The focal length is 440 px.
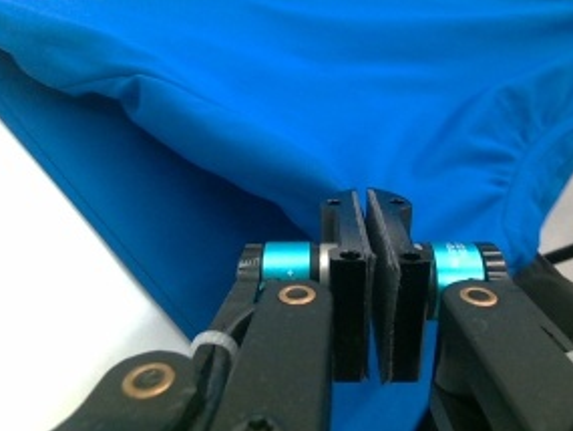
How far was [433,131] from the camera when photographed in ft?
0.71

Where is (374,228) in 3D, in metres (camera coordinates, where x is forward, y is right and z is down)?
(0.097, 0.020, 0.003)

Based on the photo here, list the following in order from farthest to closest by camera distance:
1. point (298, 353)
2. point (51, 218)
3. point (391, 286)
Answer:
point (51, 218) → point (391, 286) → point (298, 353)

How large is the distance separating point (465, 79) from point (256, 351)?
0.773 ft

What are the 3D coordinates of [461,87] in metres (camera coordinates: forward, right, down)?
(0.242, 0.100, -0.073)

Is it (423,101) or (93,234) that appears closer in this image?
(93,234)

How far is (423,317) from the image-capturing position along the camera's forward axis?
0.08m

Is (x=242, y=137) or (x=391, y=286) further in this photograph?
(x=242, y=137)

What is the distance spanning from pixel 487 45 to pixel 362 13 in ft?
0.27

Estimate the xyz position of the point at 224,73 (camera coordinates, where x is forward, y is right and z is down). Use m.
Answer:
(0.194, -0.027, -0.062)

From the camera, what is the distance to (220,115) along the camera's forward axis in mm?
158

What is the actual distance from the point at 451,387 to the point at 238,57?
0.561 feet

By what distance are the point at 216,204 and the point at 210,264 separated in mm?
24

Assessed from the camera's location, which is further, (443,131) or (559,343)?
(443,131)

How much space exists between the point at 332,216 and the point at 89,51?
11.7cm

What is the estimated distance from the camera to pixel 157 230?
0.16 meters

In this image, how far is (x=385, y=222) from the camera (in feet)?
0.31

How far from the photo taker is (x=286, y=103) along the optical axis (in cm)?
19.7

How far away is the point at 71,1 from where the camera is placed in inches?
7.42

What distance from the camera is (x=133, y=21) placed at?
0.631 ft

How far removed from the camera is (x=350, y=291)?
0.08 metres

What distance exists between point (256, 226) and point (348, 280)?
89 mm

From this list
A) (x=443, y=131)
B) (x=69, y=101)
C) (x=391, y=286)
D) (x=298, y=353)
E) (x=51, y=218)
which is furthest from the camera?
(x=443, y=131)
